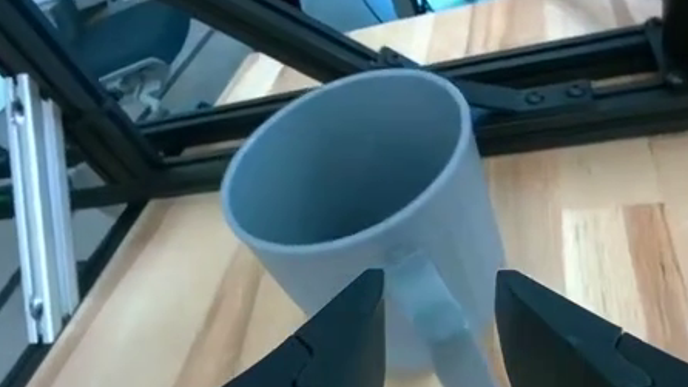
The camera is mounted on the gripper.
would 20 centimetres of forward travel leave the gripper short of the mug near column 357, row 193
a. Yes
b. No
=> b
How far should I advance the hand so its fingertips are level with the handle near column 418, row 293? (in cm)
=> 1.8 centimetres
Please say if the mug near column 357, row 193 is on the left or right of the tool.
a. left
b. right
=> a
